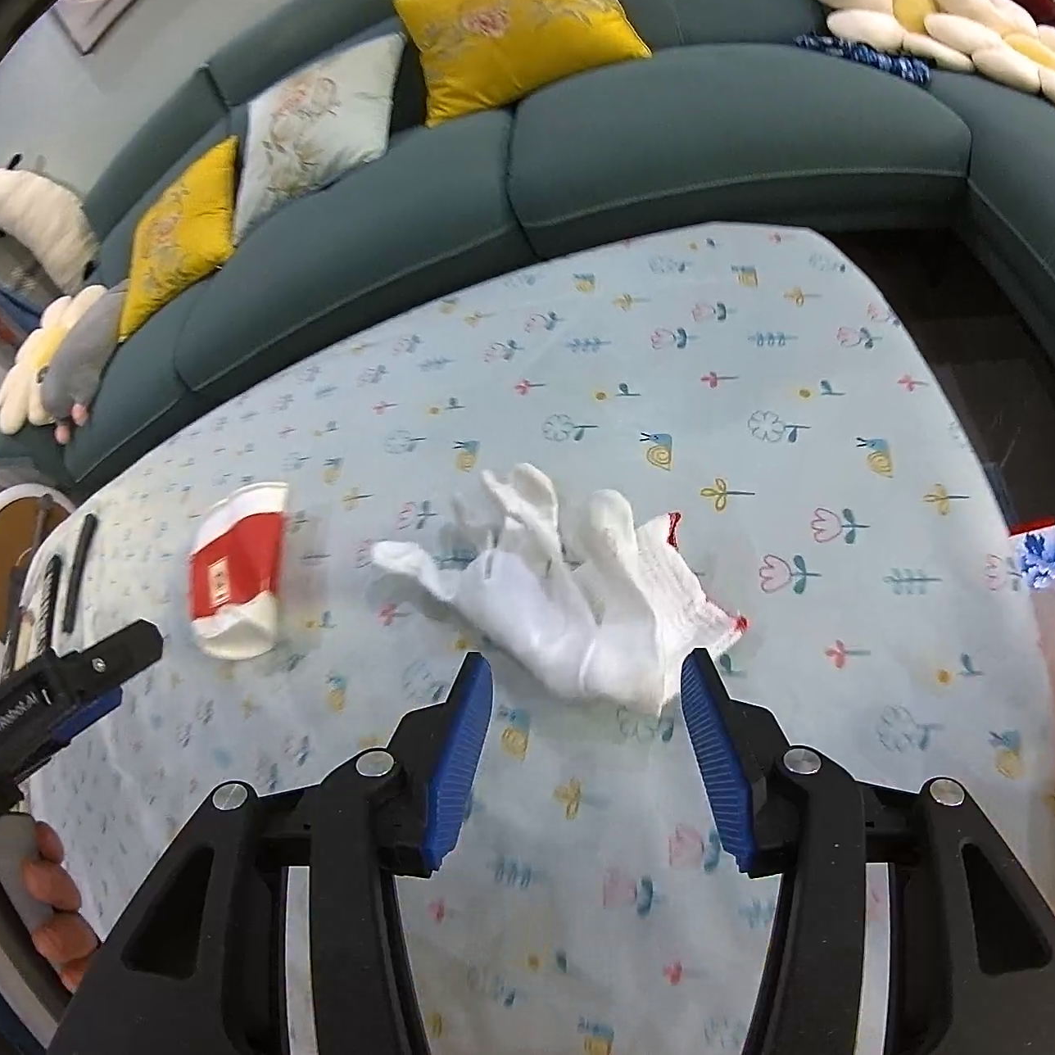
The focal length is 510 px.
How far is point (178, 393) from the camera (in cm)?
72.1
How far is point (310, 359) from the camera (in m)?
0.35
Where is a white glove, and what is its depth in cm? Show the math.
Pixel: (567, 589)
Edge pixels: (510, 656), (625, 498)
Size in the image = √((625 − 510)² + (656 − 498)²) = 195 px
Physical size ≈ 6.9 cm
Depth = focal length × physical size / size in the image = 510 × 6.9 / 195 = 18.0 cm
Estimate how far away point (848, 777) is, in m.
0.07
